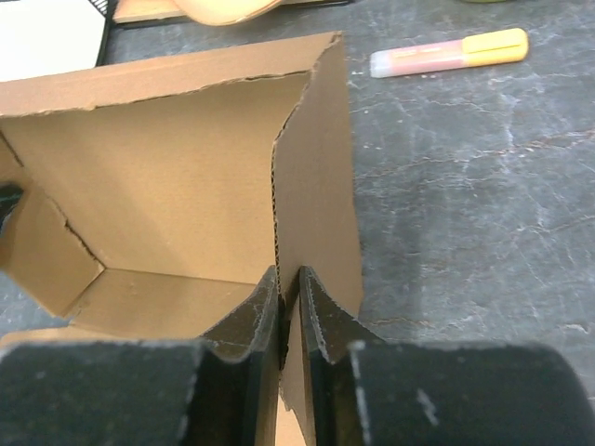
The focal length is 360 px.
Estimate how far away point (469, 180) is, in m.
0.268
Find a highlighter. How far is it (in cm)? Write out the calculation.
Position in the image: (500, 46)
Opposite edges: (447, 42), (451, 69)
Span in pixels = sqrt((451 - 447)**2 + (69 - 42)**2) = 27 px
Real span ~ 2.1 cm
Depth = focal length * real span / span in pixels = 360 * 2.1 / 27 = 28.0 cm
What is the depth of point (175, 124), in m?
0.208
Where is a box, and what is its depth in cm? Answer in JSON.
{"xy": [177, 176], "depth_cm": 23.6}
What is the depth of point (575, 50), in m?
0.269
